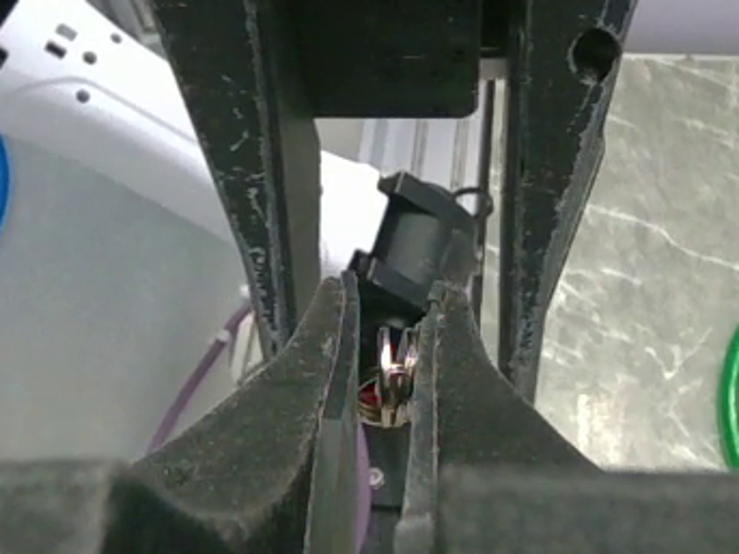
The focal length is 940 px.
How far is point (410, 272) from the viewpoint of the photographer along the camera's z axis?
1.538ft

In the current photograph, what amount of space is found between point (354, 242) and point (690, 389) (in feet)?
0.804

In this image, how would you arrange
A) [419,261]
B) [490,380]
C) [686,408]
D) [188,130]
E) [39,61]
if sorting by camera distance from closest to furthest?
[490,380] < [39,61] < [188,130] < [419,261] < [686,408]

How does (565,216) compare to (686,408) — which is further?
(686,408)

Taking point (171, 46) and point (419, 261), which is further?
point (419, 261)

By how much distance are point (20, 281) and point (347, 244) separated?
304mm

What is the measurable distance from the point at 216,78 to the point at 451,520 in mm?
137

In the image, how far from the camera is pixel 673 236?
619 mm

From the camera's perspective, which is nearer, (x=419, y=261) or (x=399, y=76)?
(x=399, y=76)

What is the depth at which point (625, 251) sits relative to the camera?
61.9 cm

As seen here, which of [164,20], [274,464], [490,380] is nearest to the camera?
[274,464]

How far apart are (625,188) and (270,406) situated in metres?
0.585

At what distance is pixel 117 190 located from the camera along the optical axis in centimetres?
68.8

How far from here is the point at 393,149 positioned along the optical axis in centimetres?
67.2

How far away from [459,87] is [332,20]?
0.034 m

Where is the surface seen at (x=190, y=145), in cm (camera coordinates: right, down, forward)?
(-8.0, -6.0, 42.5)

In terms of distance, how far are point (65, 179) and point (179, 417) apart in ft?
0.706

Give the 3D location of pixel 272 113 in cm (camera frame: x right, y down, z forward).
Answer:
(-1.7, -2.9, 16.5)

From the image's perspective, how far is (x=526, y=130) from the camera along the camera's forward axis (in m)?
0.158

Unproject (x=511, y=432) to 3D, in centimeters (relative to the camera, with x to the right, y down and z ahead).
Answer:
(1.3, 1.4, 8.7)

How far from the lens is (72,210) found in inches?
26.95

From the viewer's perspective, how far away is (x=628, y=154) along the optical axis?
0.656 meters

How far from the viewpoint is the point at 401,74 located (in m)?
0.199
